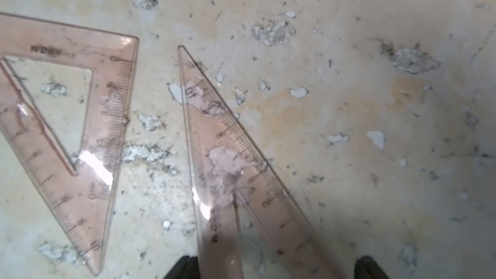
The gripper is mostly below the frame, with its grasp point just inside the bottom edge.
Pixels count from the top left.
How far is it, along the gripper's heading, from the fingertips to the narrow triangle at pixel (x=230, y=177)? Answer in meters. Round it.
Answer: 0.02
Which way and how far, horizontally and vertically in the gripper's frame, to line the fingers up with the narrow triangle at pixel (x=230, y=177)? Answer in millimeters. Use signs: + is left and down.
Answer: 17, -24
